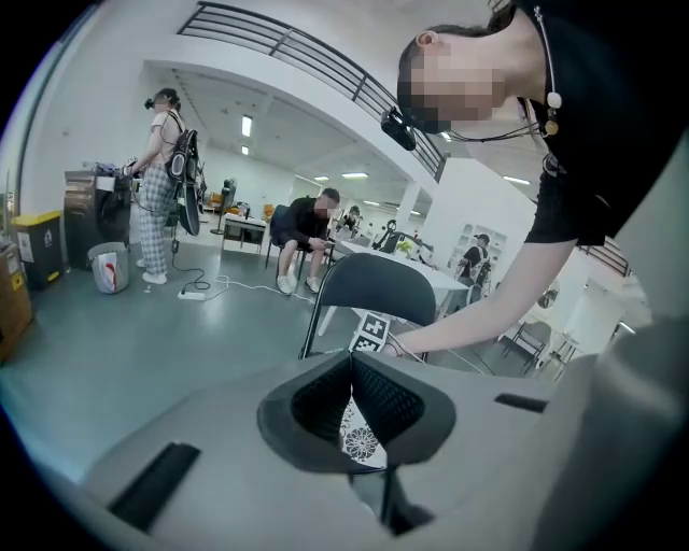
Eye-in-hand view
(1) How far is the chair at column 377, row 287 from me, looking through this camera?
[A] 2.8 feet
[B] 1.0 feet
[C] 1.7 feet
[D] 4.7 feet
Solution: C
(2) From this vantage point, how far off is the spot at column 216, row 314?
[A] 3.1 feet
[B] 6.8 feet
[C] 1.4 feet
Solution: A
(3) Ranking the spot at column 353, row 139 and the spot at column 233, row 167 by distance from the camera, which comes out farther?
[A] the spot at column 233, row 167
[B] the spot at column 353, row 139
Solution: A
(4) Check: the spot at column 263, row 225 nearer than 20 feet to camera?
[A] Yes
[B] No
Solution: A
